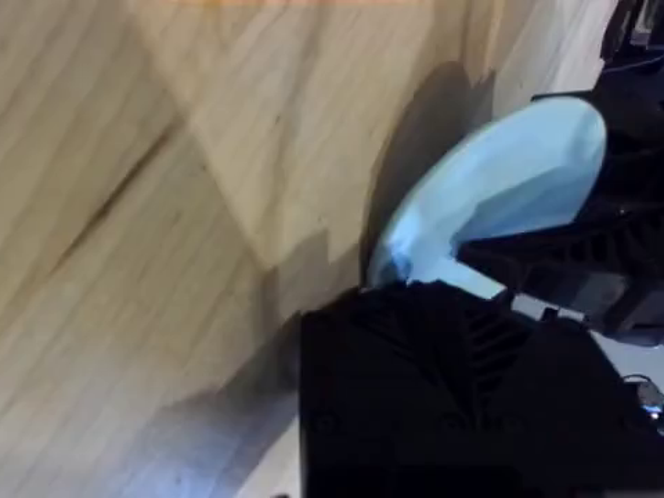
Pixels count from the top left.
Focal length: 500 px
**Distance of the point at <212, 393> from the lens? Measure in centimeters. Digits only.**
12.8

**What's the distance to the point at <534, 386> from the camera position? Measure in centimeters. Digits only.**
14.3

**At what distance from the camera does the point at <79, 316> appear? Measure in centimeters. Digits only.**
8.5

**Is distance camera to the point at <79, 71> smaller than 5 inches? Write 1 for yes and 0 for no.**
1

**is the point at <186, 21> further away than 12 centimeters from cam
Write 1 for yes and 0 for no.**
0

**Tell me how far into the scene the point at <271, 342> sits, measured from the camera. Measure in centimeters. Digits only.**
14.7

